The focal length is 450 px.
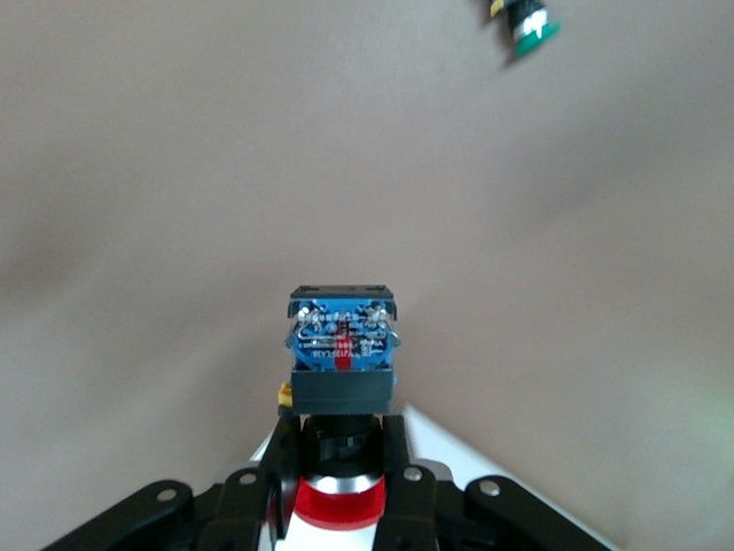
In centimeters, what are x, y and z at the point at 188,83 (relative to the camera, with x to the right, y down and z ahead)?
(-15.2, -16.3, 37.0)

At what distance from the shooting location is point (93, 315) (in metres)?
0.416

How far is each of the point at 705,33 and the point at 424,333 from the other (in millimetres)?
357

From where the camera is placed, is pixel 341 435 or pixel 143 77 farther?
pixel 143 77

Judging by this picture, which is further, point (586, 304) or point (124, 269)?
point (586, 304)

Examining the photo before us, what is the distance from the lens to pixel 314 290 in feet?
0.478

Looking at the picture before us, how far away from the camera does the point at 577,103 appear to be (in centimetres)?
38.8

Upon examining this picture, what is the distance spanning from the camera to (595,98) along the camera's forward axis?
387 millimetres

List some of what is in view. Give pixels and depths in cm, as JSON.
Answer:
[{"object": "red cap", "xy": [337, 503], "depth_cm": 13.9}]

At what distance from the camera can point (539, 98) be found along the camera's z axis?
0.385 meters

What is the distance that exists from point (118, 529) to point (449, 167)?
361mm

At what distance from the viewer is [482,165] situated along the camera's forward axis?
398 millimetres

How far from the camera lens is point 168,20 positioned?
1.172ft

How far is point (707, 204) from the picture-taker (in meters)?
0.417

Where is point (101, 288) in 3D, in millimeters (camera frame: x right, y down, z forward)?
(-250, 11, 410)

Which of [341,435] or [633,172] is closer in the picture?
[341,435]

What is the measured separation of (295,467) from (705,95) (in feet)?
1.520

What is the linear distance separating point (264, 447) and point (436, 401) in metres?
0.183
